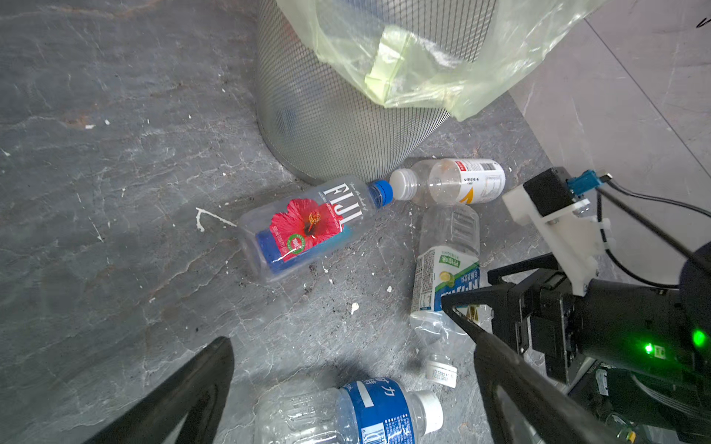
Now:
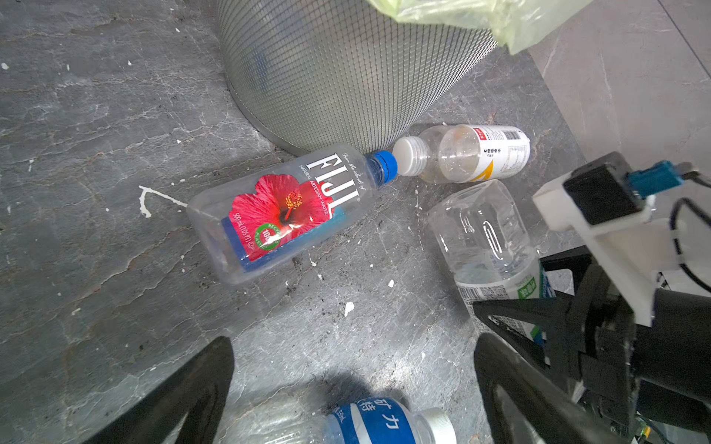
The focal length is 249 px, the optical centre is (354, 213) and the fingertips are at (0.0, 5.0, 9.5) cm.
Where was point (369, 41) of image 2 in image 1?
[368, 106]
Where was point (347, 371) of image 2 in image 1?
[353, 359]
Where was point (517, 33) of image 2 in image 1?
[460, 111]
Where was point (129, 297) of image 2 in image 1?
[188, 291]
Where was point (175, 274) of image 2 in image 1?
[221, 275]
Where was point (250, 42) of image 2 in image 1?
[282, 103]
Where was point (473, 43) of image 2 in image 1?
[436, 113]
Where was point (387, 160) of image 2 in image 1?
[384, 188]
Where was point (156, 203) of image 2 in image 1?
[208, 221]
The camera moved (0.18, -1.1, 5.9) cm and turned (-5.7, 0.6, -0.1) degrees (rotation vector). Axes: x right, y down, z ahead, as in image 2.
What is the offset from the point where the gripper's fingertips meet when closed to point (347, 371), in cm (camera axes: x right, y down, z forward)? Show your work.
In image 1: (353, 359)
Lens distortion: small
Corrected for the turn = (353, 359) rotated by (5.7, -0.6, 0.1) degrees = (350, 327)
Parallax in y = 327 - 371 = -44 px
Pixels from centre = 327 - 213 = 114 px
Depth = (focal length * move down - pixels from centre * move ahead) / parallax = (249 * (-1.1) - 114 * 5.9) / (-44) = (-273.9 - 672.6) / (-44) = -946.5 / (-44) = 21.5 cm
Right of the camera: about -0.6 cm
Down from the camera: about 12.9 cm
From the fingertips = (right, down, depth) - fingertips = (-0.6, 12.9, 21.5) - (0.0, 5.0, 9.5) = (-0.6, 7.9, 12.0) cm
Is that point where the fingertips would close? no
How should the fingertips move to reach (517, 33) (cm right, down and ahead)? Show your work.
In image 1: (460, 111)
Lens distortion: small
Corrected for the turn = (460, 111) rotated by (5.7, -0.6, 0.1) degrees = (462, 81)
Parallax in x = 462 - 517 = -55 px
Pixels from centre = 462 - 354 = 108 px
Depth = (focal length * move right - pixels from centre * move ahead) / parallax = (249 * 0.18 - 108 * 5.9) / (-55) = (44.82 - 637.2) / (-55) = -592.38 / (-55) = 10.8 cm
Right of the camera: about 7.1 cm
Down from the camera: about -7.3 cm
From the fingertips = (right, down, depth) - fingertips = (7.1, -7.3, 10.8) - (0.0, 5.0, 9.5) = (7.1, -12.3, 1.3) cm
Is that point where the fingertips would close? no
